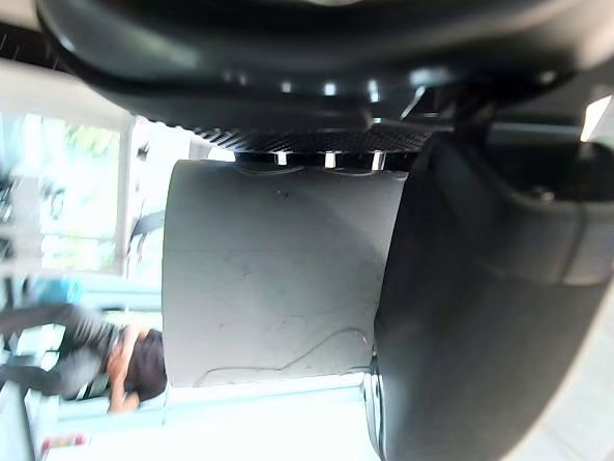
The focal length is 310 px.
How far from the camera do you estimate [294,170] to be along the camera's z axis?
0.274ft

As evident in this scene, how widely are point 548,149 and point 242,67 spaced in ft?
0.154

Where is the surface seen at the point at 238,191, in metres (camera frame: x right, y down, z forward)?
(-0.017, -0.010, 0.079)

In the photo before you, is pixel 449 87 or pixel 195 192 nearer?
pixel 449 87

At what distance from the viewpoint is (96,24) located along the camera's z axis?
1.83 inches

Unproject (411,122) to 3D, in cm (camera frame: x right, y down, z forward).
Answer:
(1.9, -1.9, 5.5)

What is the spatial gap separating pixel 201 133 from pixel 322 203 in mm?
32

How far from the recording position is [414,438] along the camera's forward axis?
0.064m

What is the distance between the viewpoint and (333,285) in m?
0.076

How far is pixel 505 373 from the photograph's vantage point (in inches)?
1.94

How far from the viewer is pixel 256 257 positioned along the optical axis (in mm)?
76

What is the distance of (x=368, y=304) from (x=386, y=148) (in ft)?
0.132

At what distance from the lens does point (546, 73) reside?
0.142 ft

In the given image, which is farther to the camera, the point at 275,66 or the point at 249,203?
the point at 249,203

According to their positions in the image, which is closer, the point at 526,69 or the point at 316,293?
the point at 526,69

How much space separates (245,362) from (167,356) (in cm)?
1.9

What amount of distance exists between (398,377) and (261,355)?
3.3 cm

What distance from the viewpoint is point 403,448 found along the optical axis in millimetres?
67

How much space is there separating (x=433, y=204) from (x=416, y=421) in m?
0.045

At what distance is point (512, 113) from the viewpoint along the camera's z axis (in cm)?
4.5

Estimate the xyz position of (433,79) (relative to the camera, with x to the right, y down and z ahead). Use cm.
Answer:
(1.9, -2.2, 4.6)
